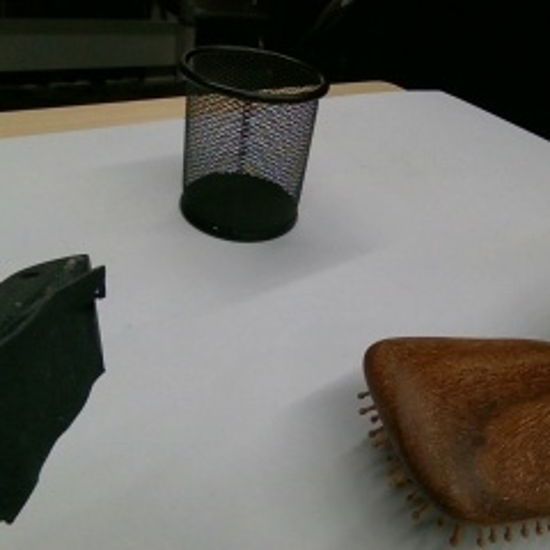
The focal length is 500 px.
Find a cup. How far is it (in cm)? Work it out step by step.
Location: (257, 209)
Edge pixels: (217, 234), (259, 51)
Size in pixels = √((259 - 217)² + (234 - 51)²) = 188 px
Actual size ≈ 12.6 cm
Distance from the camera = focal length · actual size / size in pixels = 500 · 12.6 / 188 = 33.5 cm
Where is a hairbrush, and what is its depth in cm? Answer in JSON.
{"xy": [516, 464], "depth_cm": 18.4}
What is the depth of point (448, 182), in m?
0.46
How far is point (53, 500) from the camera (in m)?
0.18
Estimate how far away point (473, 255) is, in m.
0.36
